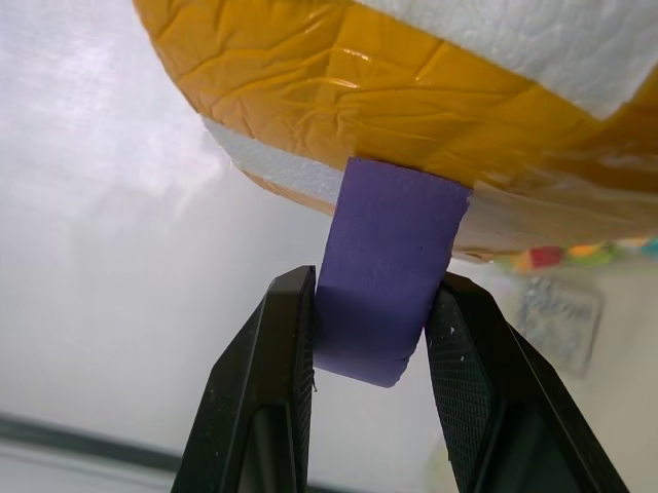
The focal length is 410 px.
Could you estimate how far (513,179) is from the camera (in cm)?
6.7

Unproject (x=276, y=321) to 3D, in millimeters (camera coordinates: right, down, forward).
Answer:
(-10, 13, 72)

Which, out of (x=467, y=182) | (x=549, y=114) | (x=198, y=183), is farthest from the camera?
(x=198, y=183)

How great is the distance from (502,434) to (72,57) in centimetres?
56.9

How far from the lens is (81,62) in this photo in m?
0.461

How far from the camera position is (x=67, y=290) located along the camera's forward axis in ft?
1.841

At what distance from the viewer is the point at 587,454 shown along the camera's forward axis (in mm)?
55

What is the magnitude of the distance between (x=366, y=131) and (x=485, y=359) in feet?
0.140

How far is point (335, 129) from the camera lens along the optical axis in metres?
0.073

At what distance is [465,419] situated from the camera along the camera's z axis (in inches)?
2.68

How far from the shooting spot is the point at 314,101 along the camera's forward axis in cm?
6.6

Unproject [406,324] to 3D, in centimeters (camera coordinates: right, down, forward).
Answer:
(1.6, 1.6, 8.6)

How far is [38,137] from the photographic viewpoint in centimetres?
48.7

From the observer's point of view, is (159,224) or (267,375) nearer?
(267,375)

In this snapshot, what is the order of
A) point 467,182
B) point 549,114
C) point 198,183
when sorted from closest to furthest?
point 549,114 → point 467,182 → point 198,183

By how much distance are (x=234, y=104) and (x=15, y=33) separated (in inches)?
21.38

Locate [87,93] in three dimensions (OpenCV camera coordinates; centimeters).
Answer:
(-28.7, -18.4, 47.4)

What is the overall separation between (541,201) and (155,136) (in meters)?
0.512

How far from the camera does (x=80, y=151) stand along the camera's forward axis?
0.497 m

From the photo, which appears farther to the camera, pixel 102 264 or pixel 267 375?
pixel 102 264

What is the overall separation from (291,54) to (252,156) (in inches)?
1.82

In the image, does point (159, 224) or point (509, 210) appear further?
point (159, 224)
